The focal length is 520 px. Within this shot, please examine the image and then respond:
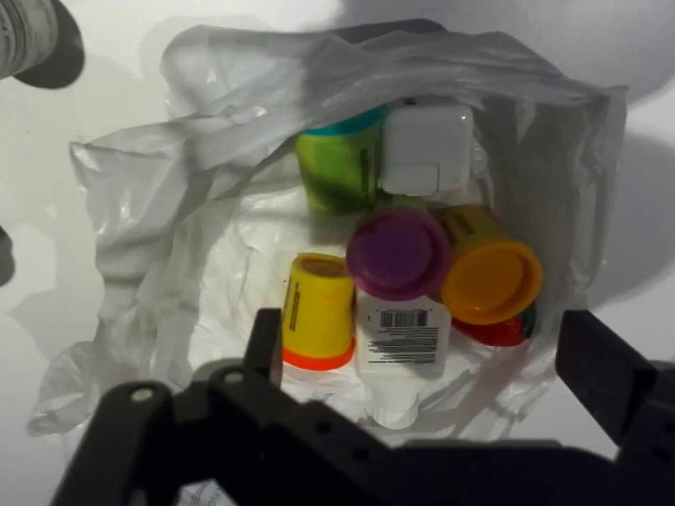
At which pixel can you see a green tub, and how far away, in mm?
[339, 169], 243 mm

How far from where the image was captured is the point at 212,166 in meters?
0.19

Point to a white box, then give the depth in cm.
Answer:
(429, 148), 25.2 cm

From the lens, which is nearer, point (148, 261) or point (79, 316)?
point (148, 261)

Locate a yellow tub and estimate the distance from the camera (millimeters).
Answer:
(319, 312), 287 millimeters

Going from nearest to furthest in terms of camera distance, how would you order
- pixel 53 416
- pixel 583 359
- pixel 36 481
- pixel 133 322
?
pixel 583 359 < pixel 133 322 < pixel 53 416 < pixel 36 481

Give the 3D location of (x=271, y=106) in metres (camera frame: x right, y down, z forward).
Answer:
(-0.025, -0.055, 0.192)

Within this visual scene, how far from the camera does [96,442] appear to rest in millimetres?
92

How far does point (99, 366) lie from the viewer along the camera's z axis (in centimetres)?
22.9

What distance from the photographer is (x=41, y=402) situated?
0.825ft

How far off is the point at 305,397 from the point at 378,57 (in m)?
0.24

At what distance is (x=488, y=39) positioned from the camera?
0.21m

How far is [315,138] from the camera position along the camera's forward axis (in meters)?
0.23

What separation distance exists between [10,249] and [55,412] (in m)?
0.12

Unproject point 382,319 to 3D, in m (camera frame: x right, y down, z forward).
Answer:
(0.025, 0.038, 0.297)

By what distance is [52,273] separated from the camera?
0.32 metres

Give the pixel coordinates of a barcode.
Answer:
(404, 320)

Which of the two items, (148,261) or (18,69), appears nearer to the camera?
(148,261)

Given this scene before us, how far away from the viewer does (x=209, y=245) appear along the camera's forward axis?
0.30 m

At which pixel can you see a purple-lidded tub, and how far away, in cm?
(399,254), 25.5 cm

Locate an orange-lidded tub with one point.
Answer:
[491, 280]

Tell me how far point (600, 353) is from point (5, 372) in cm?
38.0

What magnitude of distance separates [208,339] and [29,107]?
16.8 centimetres
